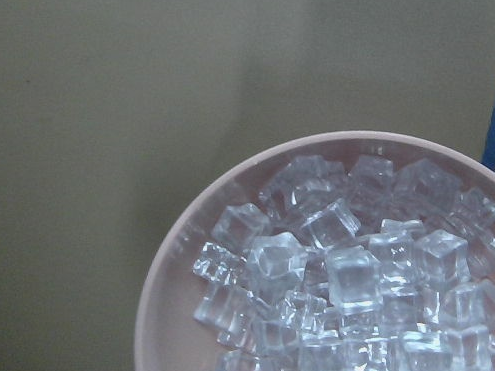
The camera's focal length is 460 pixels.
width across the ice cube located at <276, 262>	0.034 meters.
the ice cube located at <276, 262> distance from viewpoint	0.246 meters.
